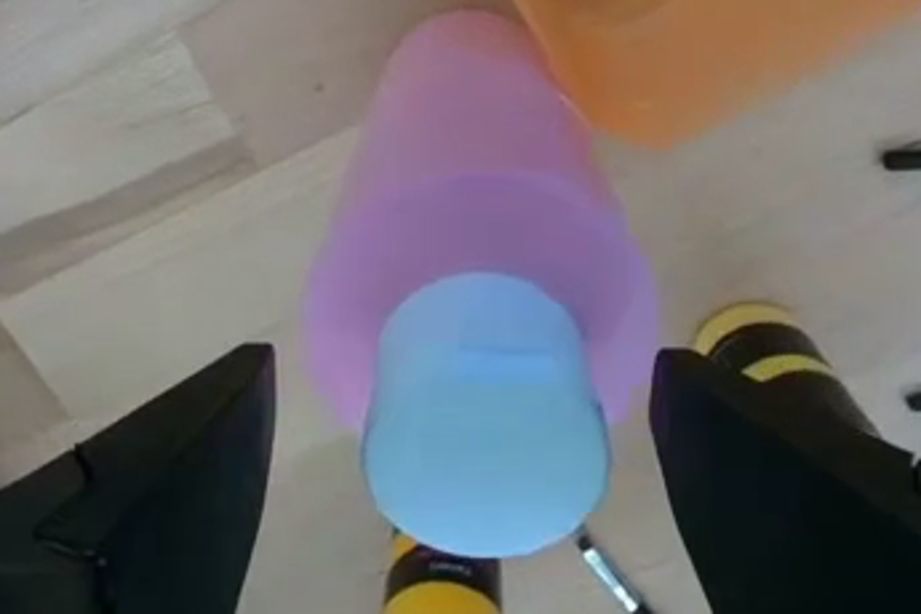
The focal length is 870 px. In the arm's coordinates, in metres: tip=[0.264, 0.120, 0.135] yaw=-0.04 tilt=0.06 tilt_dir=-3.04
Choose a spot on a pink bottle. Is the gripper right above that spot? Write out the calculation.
Pink bottle: pixel (479, 289)
Spot straight below the gripper: (461, 383)
Error right in the image: about 0.001 m
Error up in the image: about 0.014 m
Image right, in the arm's axes = (cos(yaw), sin(yaw)) = (cos(-0.04), sin(-0.04)) = (0.999, -0.040)
Image up, in the arm's axes = (-sin(yaw), cos(yaw)) = (0.040, 0.999)
Move = error right * image right + error up * image up = 0.001 * (0.999, -0.040) + 0.014 * (0.040, 0.999) = (0.002, 0.014) m
Goal = tip + move = (0.264, 0.120) + (0.002, 0.014) = (0.266, 0.134) m
Length of the move = sqrt(0.002^2 + 0.014^2) = 0.014 m
Lined up (within 0.02 m)? 0.014 < 0.02, so yes
